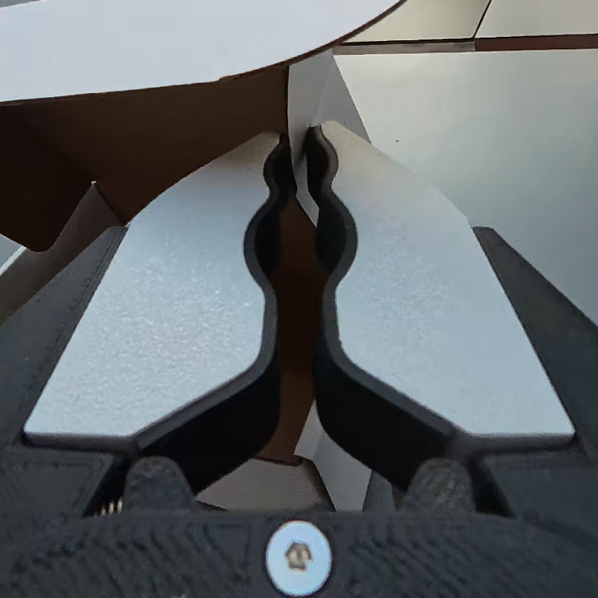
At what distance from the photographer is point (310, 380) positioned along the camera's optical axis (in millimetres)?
235

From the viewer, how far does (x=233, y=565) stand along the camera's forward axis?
56mm

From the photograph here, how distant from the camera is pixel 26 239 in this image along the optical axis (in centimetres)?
22.8

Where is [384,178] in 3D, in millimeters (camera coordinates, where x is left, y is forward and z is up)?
(-17, 105, 24)

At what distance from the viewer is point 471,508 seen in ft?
0.210

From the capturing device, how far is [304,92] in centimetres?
12.5

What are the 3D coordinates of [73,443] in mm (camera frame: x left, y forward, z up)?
(25, 69, -15)

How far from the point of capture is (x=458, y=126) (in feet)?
0.988

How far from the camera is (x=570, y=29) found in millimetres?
335

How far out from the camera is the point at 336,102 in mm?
147

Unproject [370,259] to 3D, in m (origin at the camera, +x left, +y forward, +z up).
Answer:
(-0.011, 0.089, 0.007)

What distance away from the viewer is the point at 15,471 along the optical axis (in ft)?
0.217
